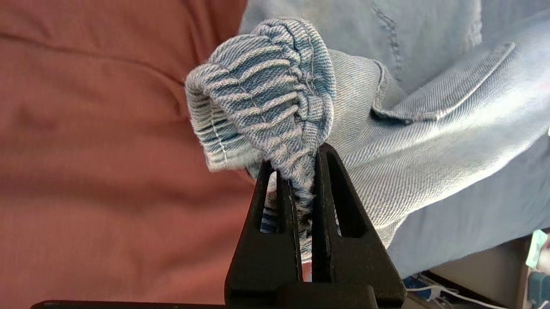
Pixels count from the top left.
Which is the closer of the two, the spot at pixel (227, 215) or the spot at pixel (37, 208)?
Pretty sure it's the spot at pixel (37, 208).
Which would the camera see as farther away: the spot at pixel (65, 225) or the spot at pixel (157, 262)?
The spot at pixel (157, 262) is the farther one.
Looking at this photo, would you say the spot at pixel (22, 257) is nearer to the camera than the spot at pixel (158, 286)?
Yes
